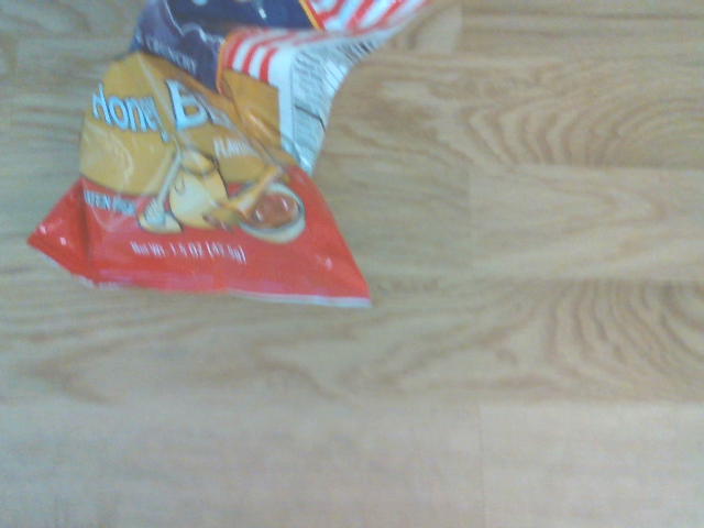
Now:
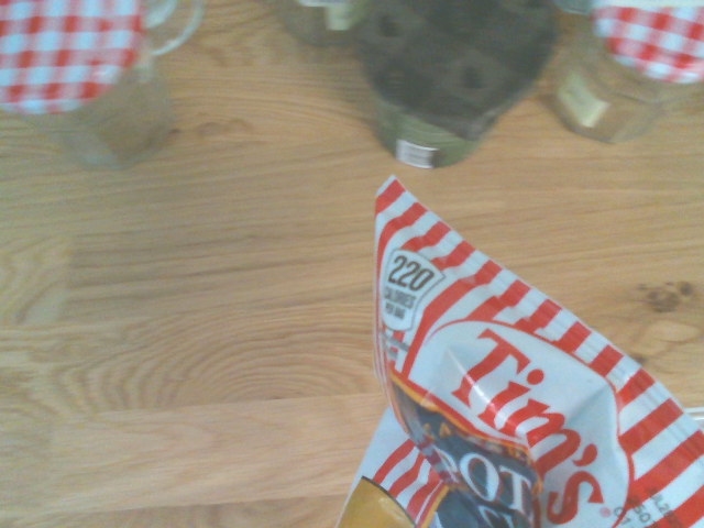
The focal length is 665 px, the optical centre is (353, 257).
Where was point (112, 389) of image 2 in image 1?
[533, 141]
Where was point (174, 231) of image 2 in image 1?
out of view
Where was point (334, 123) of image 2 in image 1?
out of view
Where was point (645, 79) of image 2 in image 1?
out of view
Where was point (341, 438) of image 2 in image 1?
out of view
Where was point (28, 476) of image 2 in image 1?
[443, 229]
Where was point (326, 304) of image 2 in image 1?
out of view
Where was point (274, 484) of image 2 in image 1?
out of view
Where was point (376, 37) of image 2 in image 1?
out of view
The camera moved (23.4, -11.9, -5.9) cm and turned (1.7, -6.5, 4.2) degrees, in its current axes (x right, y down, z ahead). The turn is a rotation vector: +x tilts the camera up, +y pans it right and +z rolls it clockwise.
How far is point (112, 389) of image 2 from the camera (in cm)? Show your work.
In image 1: (533, 141)
Lens distortion: small
Corrected for the turn = (533, 141) rotated by (-1.7, 6.5, -4.2) degrees = (607, 141)
Shift in x = 607 − 112 = 495 px
Pixels from centre = 607 − 353 = 254 px
Depth = (focal length × move right − pixels from centre × move ahead) ÷ shift = (665 × 23.4 − 254 × (-5.9)) ÷ 495 = (15561 − (-1498.6)) ÷ 495 = 17059.6 ÷ 495 = 34.5 cm
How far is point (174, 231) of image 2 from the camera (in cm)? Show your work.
In image 1: out of view, so can't triangulate
Estimated depth ≈ 36.9 cm
